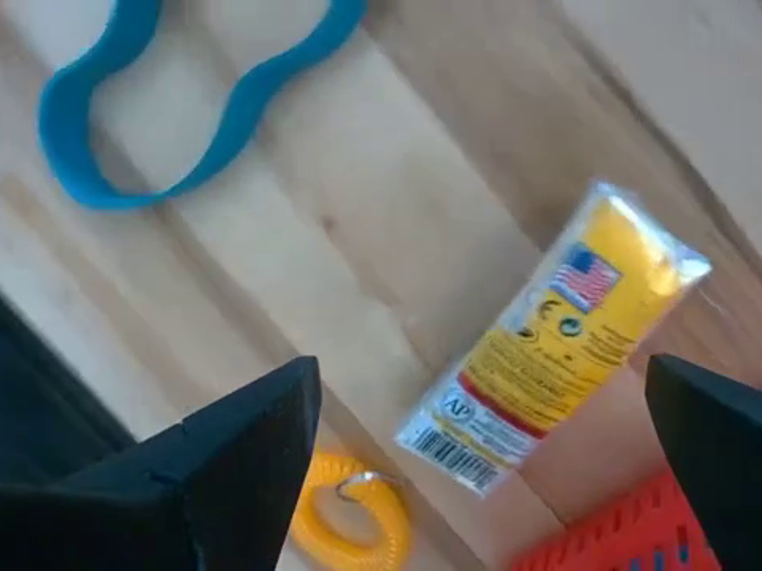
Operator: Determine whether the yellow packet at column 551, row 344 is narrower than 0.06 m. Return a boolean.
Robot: true
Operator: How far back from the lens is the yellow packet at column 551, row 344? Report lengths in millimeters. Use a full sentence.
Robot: In camera coordinates, the yellow packet at column 551, row 344 has a depth of 129 mm.
